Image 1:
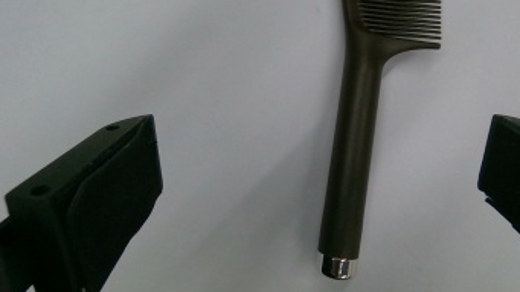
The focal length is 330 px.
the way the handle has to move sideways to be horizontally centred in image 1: left.
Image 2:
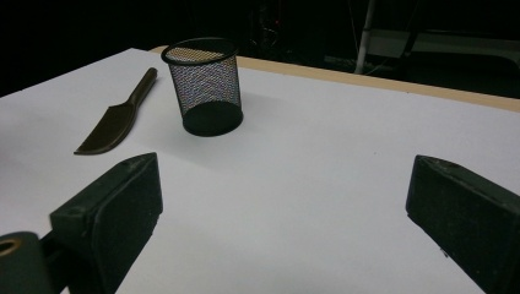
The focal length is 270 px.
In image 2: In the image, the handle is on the left.
